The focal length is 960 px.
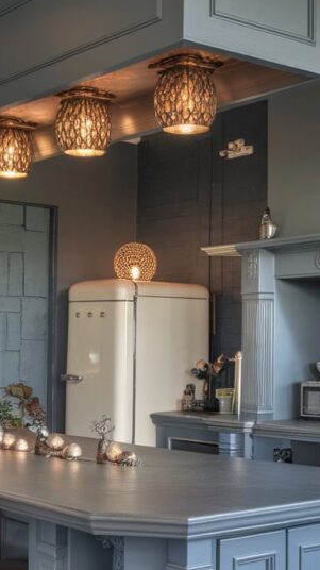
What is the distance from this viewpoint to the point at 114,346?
662cm

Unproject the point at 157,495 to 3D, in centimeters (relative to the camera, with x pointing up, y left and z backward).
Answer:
(-63, 1, -284)

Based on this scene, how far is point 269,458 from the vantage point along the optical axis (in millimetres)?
5580

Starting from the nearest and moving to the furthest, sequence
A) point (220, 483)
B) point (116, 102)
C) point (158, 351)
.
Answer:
point (220, 483) < point (116, 102) < point (158, 351)

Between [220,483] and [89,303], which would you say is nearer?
[220,483]

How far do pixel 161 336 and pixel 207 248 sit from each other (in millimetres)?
711

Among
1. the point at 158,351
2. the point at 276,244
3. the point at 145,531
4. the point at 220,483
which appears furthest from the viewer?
the point at 158,351

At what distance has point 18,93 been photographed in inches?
147

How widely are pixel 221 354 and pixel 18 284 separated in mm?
1640

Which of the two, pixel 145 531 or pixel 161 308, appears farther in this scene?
pixel 161 308

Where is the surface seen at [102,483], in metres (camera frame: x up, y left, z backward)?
(-0.65, 0.19, -3.10)

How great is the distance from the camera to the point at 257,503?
105 inches

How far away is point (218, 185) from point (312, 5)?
376cm

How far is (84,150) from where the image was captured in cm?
356

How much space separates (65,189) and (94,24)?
4.15 metres

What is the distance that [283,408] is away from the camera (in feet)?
19.1

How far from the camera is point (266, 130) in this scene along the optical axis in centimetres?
664

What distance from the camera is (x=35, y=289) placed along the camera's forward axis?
24.1 ft

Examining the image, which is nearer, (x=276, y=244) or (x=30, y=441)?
(x=30, y=441)

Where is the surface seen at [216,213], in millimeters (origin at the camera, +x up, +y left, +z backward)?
(521, -413, -7063)

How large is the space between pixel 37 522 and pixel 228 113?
15.4 feet

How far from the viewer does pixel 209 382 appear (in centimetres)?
691

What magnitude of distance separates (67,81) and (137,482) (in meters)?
1.44
